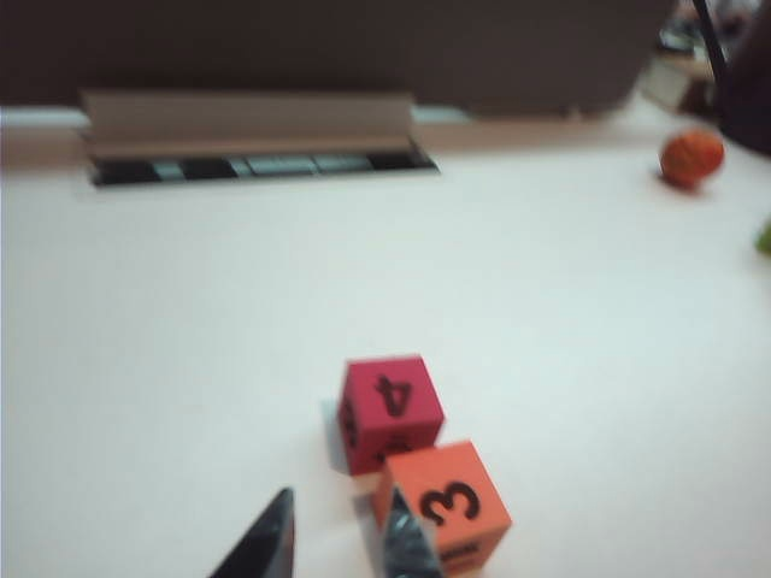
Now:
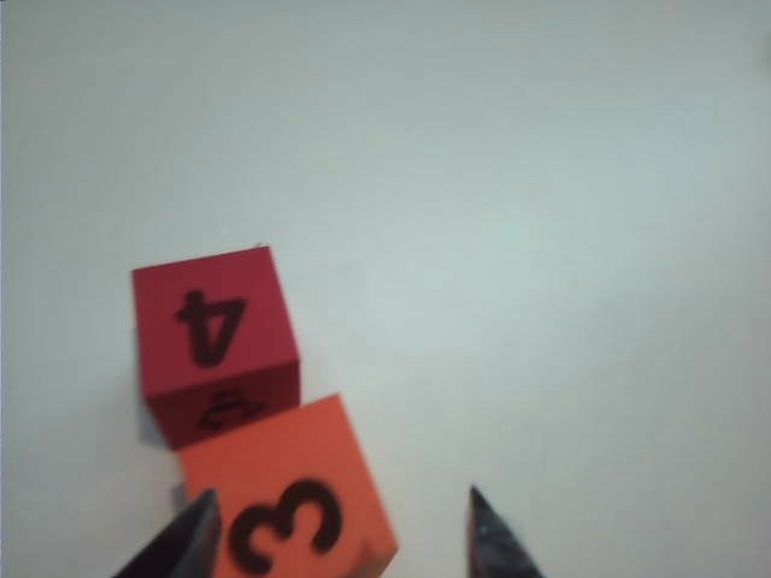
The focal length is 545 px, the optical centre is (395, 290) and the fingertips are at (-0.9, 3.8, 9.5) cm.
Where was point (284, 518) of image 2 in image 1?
[448, 499]
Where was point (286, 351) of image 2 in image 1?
[437, 413]
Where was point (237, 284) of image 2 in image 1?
[406, 375]
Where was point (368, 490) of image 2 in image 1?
[492, 491]
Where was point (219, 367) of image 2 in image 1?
[402, 418]
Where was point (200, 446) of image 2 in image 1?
[396, 456]
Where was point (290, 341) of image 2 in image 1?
[439, 408]
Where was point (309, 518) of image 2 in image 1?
[461, 500]
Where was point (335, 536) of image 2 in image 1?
[476, 512]
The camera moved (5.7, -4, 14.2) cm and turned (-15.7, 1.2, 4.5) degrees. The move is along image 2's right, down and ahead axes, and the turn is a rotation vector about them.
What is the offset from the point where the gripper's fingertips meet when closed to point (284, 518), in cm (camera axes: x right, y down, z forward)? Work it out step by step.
Same point in image 1: (448, 499)
Lens distortion: small
Corrected for the turn = (448, 499) rotated by (15.7, -1.2, -4.5) degrees = (443, 336)
Disparity in y = 336 - 518 = -182 px
Pixels from centre = 336 - 290 = 46 px
Depth = (focal length * move down - pixels from centre * move ahead) / disparity = (545 * (-4) - 46 * 14.2) / (-182) = (-2180 - 653.2) / (-182) = -2833.2 / (-182) = 15.6 cm
Right of the camera = (x - centre x) * depth / focal length = (284 - 395) * 15.6 / 545 = -3.2 cm
Down from the camera = (y - centre y) * depth / focal length = (518 - 290) * 15.6 / 545 = 6.5 cm
From the fingertips = (right, down, depth) - fingertips = (-3.2, 6.5, 15.6) - (-0.9, 3.8, 9.5) = (-2.3, 2.7, 6.1) cm
Between the fingers? no
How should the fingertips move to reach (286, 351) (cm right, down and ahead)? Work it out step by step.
Same point in image 1: (437, 413)
Lens distortion: small
Corrected for the turn = (437, 413) rotated by (15.7, -1.2, -4.5) degrees = (428, 259)
Disparity in x = 428 - 286 = 142 px
Pixels from centre = 428 - 395 = 33 px
Depth = (focal length * move right - pixels from centre * move ahead) / disparity = (545 * 5.7 - 33 * 14.2) / 142 = (3106.5 - 468.6) / 142 = 2637.9 / 142 = 18.6 cm
Right of the camera = (x - centre x) * depth / focal length = (286 - 395) * 18.6 / 545 = -3.7 cm
Down from the camera = (y - centre y) * depth / focal length = (351 - 290) * 18.6 / 545 = 2.1 cm
From the fingertips = (right, down, depth) - fingertips = (-3.7, 2.1, 18.6) - (-0.9, 3.8, 9.5) = (-2.8, -1.7, 9.1) cm
Between the fingers? no
